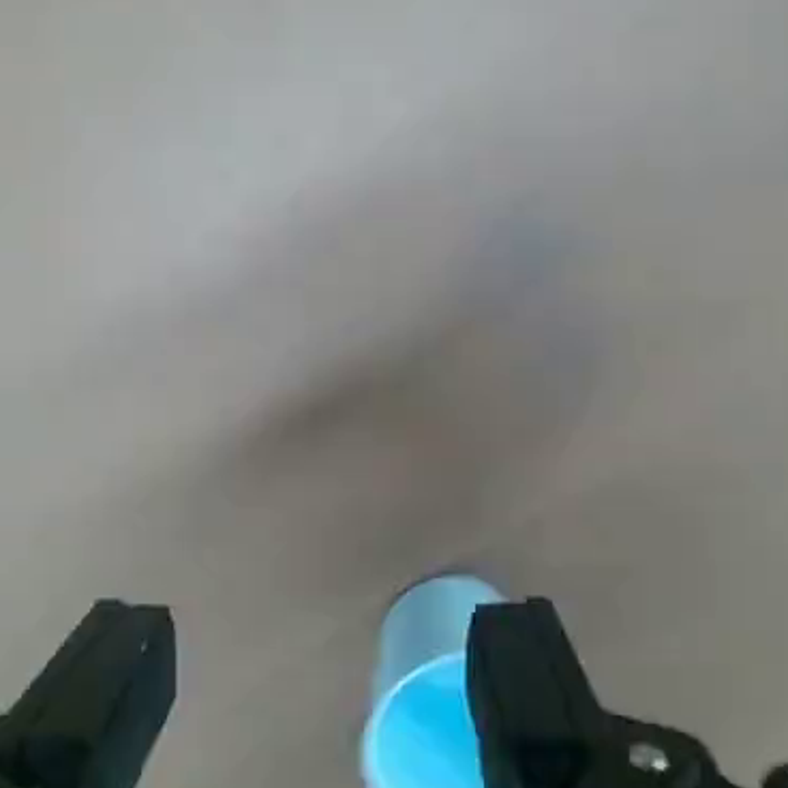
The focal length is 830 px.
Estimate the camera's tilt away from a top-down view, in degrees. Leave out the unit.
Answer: 13
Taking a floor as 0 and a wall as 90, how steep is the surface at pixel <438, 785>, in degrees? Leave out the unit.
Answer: 72
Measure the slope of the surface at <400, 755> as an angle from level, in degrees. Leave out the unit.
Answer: 71
